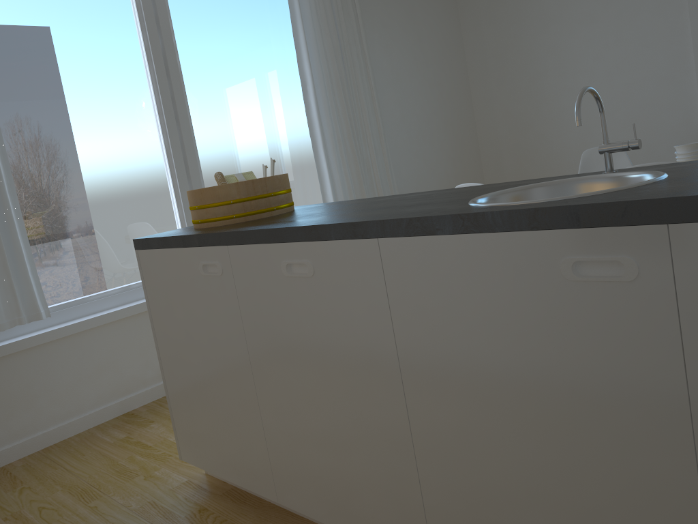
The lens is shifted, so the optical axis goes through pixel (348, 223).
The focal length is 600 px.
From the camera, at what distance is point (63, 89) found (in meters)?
3.13

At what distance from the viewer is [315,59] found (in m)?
4.17

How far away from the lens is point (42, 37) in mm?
3077

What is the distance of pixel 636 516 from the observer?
1.05 m

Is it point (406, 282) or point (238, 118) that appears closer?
point (406, 282)

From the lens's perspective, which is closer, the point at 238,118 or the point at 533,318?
the point at 533,318

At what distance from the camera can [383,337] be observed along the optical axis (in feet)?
4.57

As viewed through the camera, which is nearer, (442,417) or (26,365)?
(442,417)

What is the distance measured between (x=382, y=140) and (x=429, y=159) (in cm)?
68

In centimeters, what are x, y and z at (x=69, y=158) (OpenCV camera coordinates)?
(-146, -34, 314)

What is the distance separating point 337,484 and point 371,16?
3.88 metres

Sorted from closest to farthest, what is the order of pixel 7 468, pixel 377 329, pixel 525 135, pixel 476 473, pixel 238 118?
pixel 476 473 → pixel 377 329 → pixel 7 468 → pixel 238 118 → pixel 525 135

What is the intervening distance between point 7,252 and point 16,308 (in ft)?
0.87

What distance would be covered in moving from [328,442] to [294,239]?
21.9 inches

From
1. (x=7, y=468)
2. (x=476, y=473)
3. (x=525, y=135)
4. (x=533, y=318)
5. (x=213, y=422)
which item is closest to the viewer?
(x=533, y=318)

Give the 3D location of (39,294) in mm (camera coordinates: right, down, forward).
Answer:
(-1473, 335, 2869)

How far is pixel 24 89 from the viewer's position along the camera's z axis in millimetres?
3006

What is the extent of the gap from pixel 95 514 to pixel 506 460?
1666mm

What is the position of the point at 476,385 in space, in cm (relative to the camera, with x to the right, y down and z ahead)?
(26, 33, 123)

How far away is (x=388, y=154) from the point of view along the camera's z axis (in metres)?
4.67

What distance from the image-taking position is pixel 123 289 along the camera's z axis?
3289 millimetres

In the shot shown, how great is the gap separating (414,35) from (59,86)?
2.97m

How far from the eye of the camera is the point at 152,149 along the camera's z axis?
11.4ft
